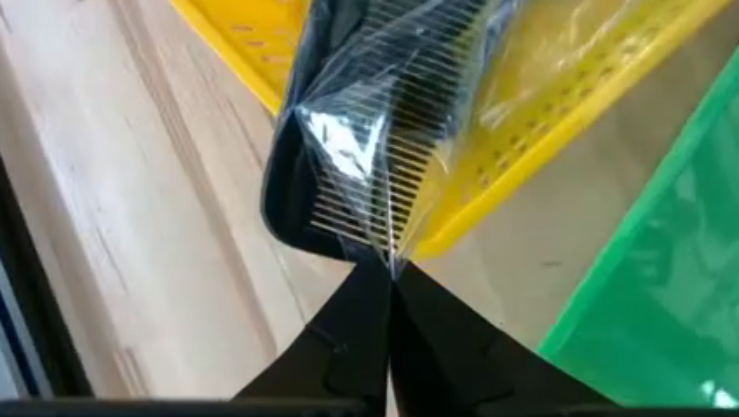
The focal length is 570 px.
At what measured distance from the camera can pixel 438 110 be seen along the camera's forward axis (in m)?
0.106

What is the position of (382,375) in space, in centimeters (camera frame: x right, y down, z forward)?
(0.1, 1.9, 6.6)

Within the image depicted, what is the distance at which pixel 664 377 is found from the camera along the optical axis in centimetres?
19.2

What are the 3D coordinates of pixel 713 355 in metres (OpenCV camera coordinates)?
(0.110, 0.047, 0.188)

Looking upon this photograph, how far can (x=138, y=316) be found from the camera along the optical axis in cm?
23.9

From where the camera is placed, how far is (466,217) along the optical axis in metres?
0.148

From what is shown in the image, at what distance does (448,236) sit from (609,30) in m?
0.072

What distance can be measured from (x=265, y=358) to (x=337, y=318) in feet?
0.517

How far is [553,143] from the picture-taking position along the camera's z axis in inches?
5.58

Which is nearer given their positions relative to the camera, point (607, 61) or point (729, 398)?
point (607, 61)

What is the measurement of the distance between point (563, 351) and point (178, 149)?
165mm

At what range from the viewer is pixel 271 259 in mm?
222

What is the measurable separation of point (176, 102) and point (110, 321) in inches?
3.98

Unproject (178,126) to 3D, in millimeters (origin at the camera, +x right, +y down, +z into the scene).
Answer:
(-78, -34, 227)

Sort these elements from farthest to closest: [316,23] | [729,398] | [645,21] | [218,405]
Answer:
[729,398]
[645,21]
[316,23]
[218,405]

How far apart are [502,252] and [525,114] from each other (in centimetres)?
5.9

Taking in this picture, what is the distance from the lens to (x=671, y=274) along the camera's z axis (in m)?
0.188

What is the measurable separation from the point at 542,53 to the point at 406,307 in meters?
0.116

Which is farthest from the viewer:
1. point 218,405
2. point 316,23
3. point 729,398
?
point 729,398

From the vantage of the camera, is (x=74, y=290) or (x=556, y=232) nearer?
(x=556, y=232)

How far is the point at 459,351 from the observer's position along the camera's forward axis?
2.82 inches

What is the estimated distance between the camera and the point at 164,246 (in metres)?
0.233

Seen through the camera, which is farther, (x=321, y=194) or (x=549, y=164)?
(x=549, y=164)
